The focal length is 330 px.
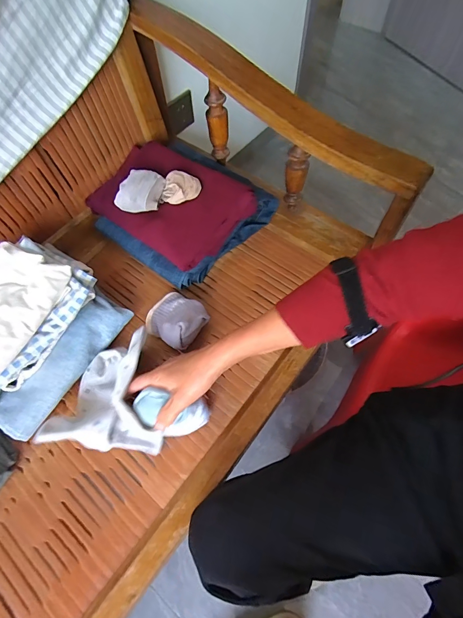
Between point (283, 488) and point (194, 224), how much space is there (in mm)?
410

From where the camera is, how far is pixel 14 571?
409mm

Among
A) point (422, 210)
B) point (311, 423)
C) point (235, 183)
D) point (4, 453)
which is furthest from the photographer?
point (422, 210)

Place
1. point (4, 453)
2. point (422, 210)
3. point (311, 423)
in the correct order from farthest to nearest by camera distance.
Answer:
point (422, 210), point (311, 423), point (4, 453)

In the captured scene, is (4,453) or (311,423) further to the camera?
(311,423)

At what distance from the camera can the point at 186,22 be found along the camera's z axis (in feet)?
1.72

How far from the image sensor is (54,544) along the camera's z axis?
418 mm

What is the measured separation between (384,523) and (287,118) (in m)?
0.54

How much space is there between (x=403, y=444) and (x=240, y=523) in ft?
0.69

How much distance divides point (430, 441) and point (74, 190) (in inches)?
26.52

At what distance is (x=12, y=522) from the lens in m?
0.43

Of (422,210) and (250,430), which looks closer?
(250,430)

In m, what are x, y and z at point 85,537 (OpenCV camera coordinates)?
(-0.184, 0.288, 0.420)

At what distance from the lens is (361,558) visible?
14.53 inches

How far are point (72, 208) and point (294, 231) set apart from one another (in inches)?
16.47

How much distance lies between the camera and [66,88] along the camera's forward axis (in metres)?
0.52

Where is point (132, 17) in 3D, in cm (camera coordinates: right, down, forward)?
(-16.0, -47.2, 53.9)

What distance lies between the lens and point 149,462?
45.8 cm

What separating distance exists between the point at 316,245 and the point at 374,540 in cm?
45.0

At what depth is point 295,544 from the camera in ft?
1.15

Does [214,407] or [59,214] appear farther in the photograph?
[59,214]

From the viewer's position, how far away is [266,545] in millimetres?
348

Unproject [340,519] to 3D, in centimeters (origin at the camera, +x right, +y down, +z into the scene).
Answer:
(11.8, 22.8, 36.1)
